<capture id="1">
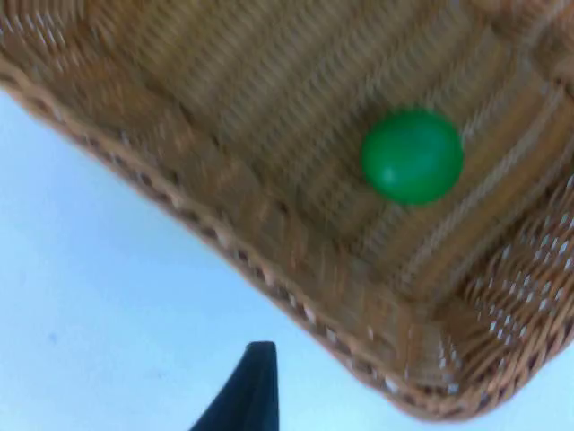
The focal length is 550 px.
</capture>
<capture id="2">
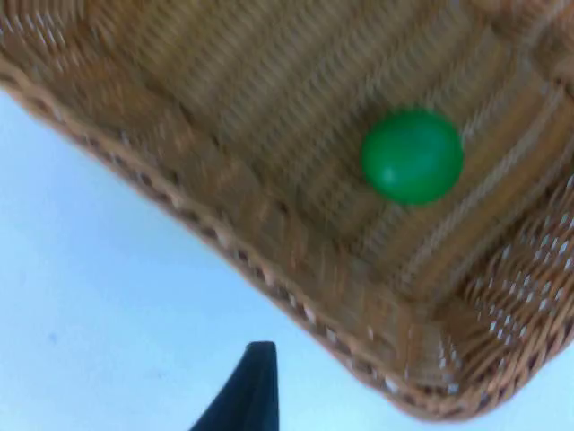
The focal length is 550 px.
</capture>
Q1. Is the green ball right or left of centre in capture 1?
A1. right

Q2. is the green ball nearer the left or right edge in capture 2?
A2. right

